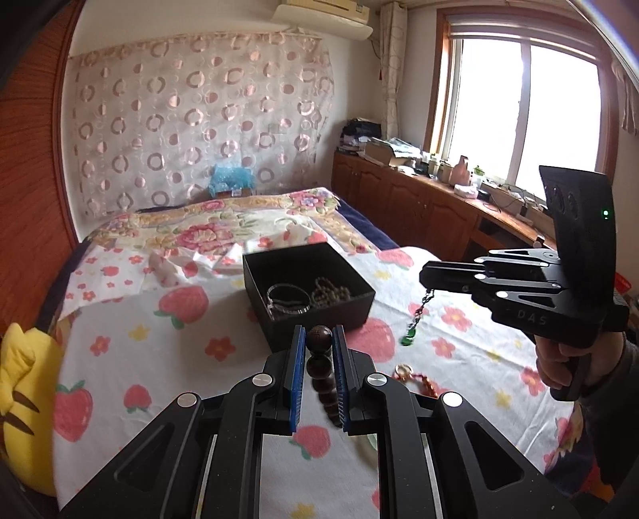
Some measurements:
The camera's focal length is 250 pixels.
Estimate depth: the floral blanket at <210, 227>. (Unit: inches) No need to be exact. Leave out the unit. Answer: 43
